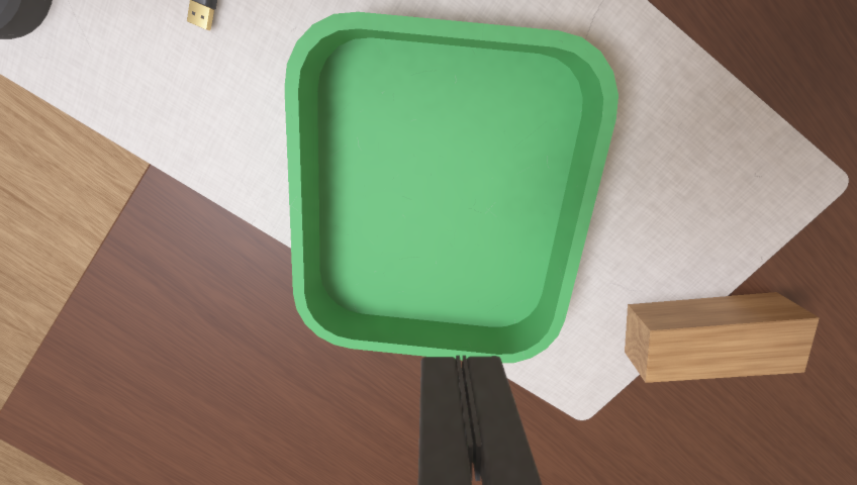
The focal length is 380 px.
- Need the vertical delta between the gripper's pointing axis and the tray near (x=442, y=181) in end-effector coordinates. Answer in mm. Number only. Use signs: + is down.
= -42
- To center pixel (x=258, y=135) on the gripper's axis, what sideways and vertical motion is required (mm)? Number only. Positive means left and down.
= [122, -71]
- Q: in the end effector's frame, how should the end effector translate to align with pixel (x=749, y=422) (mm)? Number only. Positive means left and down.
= [-257, 159]
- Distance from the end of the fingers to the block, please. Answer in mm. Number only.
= 221
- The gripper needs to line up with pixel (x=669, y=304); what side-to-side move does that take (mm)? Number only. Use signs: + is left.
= -164
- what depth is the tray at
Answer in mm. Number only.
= 255
